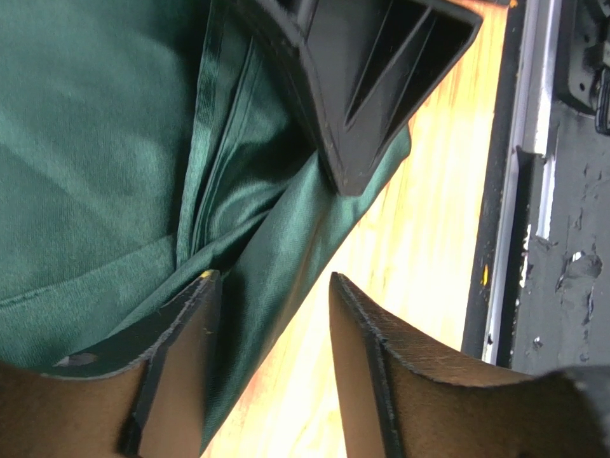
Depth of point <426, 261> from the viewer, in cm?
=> 22.8 centimetres
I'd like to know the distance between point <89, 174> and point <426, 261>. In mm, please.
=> 171 millimetres
